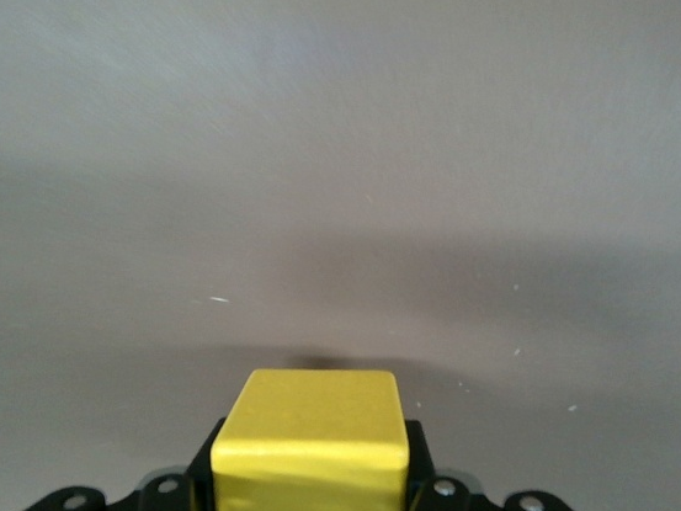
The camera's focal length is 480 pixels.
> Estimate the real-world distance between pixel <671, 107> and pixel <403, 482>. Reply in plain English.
approx 15.8 centimeters
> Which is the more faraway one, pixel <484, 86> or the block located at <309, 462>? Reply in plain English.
pixel <484, 86>
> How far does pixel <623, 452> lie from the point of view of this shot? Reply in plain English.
The depth is 19.3 centimeters.
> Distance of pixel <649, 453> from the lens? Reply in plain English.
The depth is 19.3 centimeters.
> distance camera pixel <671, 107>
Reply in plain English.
Somewhere near 16.7 centimeters.
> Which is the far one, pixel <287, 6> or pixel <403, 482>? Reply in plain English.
Farther: pixel <287, 6>
